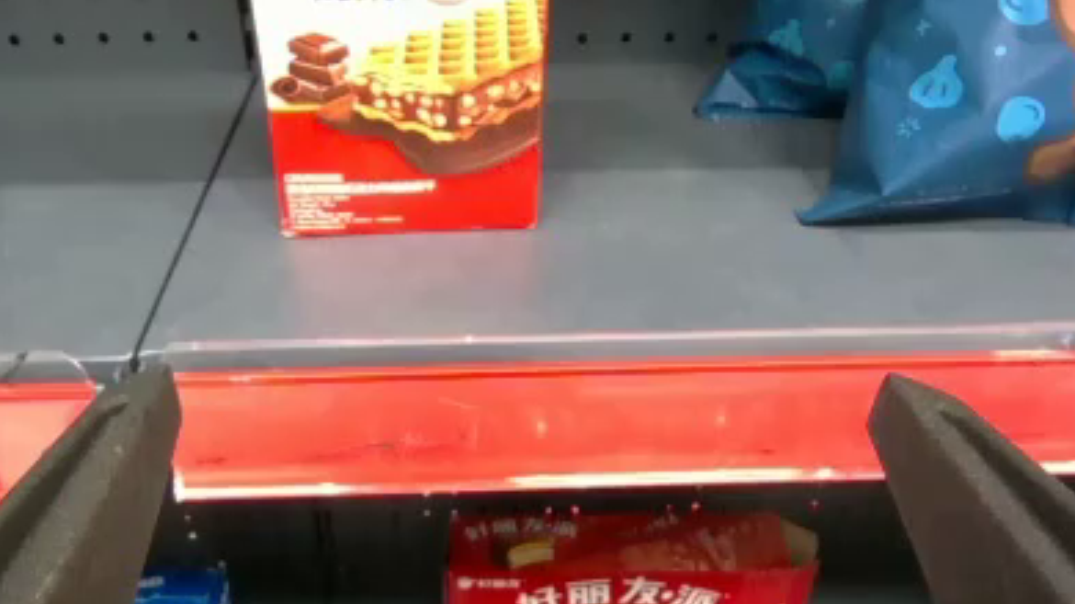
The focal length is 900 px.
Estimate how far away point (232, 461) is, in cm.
29.0
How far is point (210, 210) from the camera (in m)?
0.371
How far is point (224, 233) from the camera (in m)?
0.355
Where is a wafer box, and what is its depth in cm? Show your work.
Position in the image: (401, 12)
Edge pixels: (263, 82), (544, 82)
Span in the image = 544 - 263 = 281 px
Physical span: about 10.2 cm
Depth = focal length * physical span / span in the image = 900 * 10.2 / 281 = 32.7 cm
